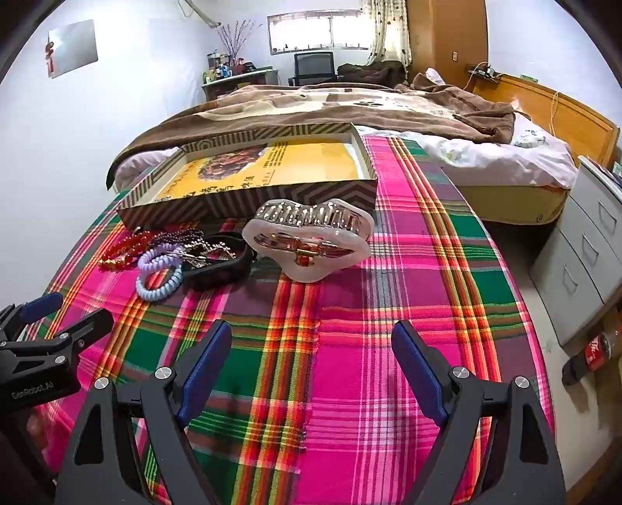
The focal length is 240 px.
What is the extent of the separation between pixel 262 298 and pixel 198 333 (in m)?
0.05

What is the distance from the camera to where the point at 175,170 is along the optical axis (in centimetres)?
36.6

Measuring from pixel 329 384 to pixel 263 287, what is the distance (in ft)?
0.28

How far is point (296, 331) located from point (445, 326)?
0.10m

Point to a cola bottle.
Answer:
(591, 356)

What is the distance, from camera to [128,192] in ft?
1.19

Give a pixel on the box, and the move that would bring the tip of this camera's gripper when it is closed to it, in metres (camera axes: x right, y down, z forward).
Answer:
(249, 194), offset (-0.059, -0.100, 0.092)

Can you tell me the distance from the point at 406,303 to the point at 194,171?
37.7 centimetres

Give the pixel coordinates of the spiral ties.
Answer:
(161,278)

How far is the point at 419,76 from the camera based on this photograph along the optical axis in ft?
4.34

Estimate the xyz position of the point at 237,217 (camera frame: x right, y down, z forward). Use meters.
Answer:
(-0.077, -0.046, 0.244)

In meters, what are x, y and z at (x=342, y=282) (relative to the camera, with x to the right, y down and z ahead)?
(0.024, 0.016, 0.173)

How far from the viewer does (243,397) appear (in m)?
0.12

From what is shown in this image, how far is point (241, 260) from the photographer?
176mm

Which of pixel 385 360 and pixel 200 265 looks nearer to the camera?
pixel 385 360

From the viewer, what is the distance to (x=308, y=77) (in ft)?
6.68

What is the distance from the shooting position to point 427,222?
0.703ft

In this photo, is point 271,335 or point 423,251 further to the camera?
point 423,251

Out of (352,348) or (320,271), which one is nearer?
(352,348)

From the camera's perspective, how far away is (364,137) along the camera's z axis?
397mm
